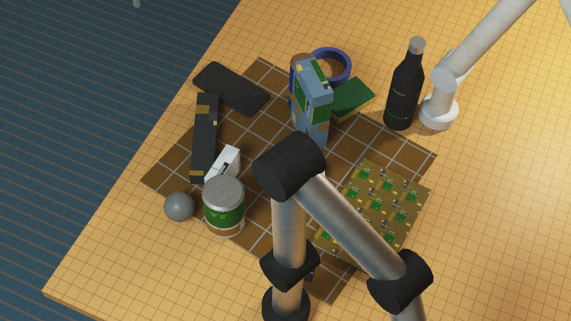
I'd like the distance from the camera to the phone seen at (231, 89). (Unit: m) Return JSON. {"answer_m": 1.54}
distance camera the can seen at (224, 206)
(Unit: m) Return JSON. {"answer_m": 1.27}
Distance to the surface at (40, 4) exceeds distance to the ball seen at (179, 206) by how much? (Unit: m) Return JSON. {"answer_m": 1.36}
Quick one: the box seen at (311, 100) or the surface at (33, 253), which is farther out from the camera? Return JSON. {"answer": "surface at (33, 253)"}
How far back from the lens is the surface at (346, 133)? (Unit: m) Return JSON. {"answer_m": 1.50}
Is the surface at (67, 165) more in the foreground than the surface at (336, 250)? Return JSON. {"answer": false}
